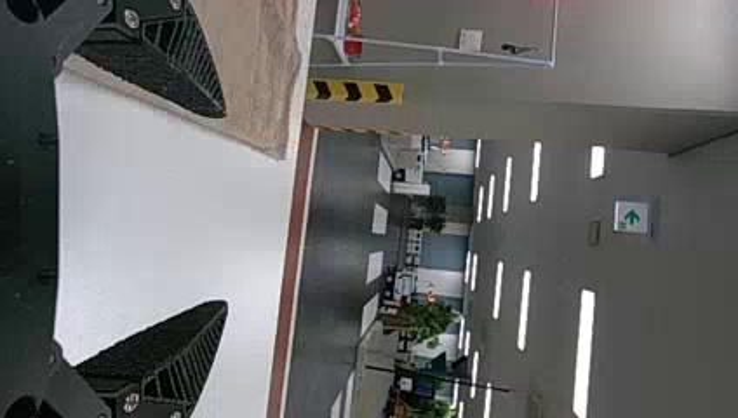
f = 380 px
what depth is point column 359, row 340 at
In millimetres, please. about 6452 millimetres
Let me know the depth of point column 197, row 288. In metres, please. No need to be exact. about 0.41 metres
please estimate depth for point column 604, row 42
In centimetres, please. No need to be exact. about 206 centimetres
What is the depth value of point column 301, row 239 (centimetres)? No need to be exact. about 314 centimetres
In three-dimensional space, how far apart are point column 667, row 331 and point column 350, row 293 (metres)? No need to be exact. about 3.75 metres
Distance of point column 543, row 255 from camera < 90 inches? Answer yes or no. no
